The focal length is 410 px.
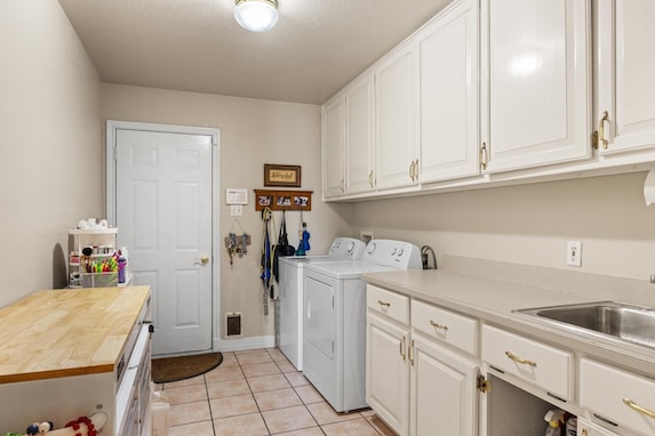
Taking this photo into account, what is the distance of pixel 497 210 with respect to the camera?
2.30 meters

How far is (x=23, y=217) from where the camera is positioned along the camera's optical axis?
1.71m

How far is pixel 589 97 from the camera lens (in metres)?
1.43

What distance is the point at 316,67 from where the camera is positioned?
122 inches

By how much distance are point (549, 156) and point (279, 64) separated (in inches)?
83.0

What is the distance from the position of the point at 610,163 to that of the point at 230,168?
3095 millimetres

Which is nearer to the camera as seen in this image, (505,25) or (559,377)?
(559,377)

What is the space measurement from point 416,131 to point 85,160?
7.35 ft

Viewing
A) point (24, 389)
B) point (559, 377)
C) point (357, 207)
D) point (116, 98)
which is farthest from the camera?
point (357, 207)

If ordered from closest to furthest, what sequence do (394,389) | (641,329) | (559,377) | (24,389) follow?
1. (24,389)
2. (559,377)
3. (641,329)
4. (394,389)

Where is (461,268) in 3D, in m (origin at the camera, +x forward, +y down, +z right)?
(2.57, 0.32, 0.85)

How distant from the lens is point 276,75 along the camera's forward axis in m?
3.28

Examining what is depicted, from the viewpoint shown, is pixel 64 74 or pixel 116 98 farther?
pixel 116 98

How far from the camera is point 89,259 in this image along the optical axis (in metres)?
1.99

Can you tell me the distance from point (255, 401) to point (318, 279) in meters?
0.94

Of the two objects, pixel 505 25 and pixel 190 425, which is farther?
pixel 190 425

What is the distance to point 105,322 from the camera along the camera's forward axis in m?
1.25

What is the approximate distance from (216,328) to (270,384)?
3.10ft

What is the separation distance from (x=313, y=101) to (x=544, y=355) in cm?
325

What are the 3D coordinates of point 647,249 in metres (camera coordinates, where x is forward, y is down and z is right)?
(1.55, 0.12, 1.24)

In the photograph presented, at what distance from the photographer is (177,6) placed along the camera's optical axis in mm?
2228

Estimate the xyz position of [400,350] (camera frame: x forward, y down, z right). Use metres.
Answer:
(2.09, 0.69, 0.38)

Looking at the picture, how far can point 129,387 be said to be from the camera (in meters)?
1.18
